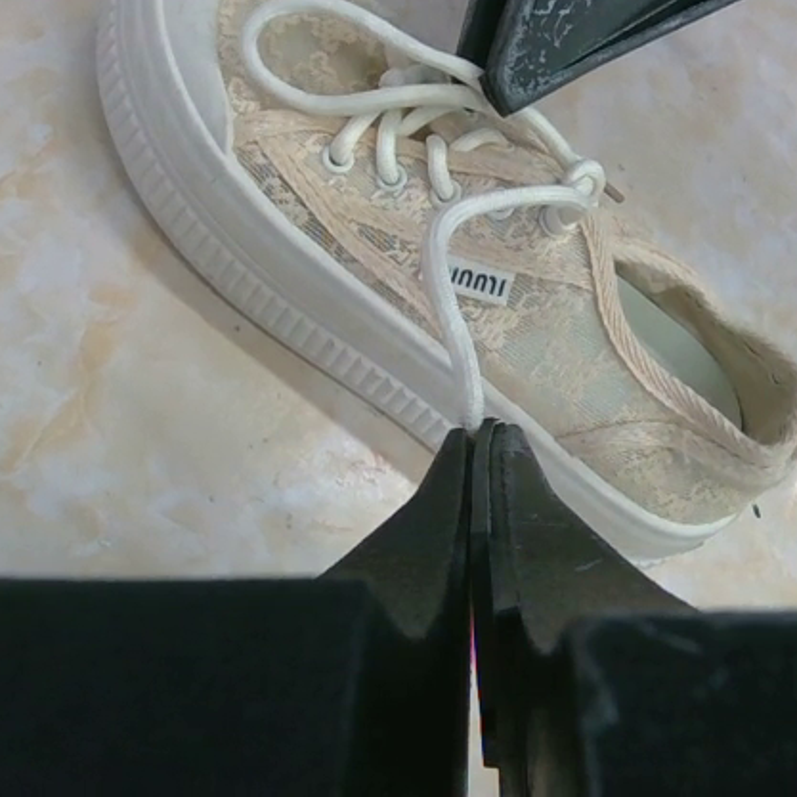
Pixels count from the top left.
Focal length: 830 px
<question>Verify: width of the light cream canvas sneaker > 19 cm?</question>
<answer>no</answer>
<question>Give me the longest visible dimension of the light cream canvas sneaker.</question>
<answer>roughly 22.5 cm</answer>
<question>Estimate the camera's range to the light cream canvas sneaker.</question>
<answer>roughly 22.5 cm</answer>
